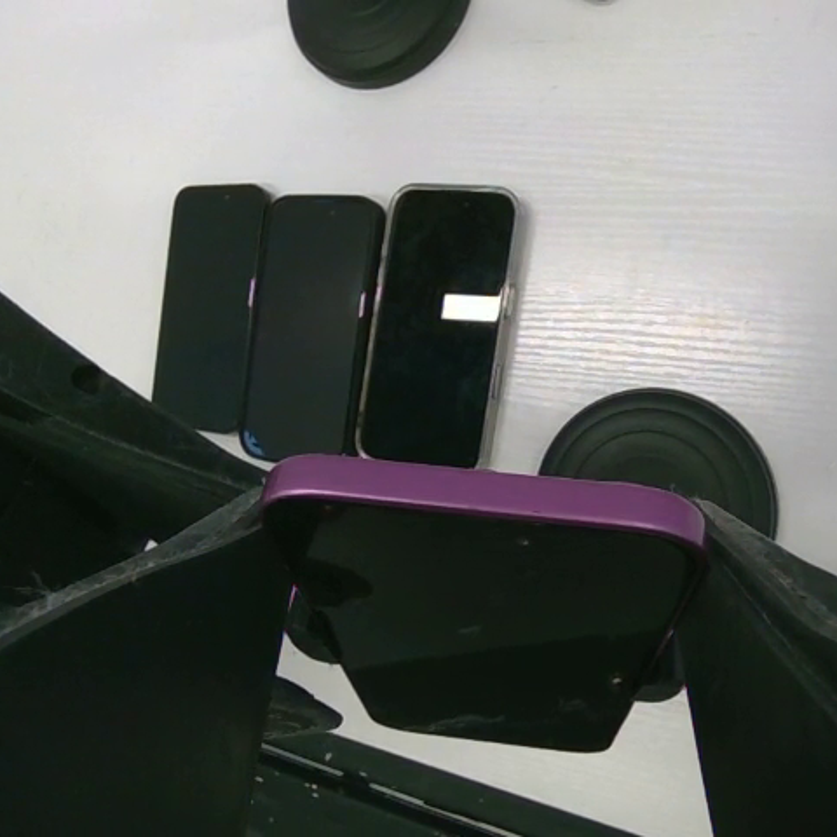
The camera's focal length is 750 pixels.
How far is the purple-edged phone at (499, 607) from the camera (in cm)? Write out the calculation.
Physical span ~ 6.7 cm
Edge pixels: (301, 588), (672, 624)
Span in pixels = sqrt((672 - 301)**2 + (624 - 588)**2) = 373 px
Depth = focal length * physical span / span in pixels = 750 * 6.7 / 373 = 13.5 cm
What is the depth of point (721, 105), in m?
0.358
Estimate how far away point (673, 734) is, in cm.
35.2
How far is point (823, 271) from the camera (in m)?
0.339
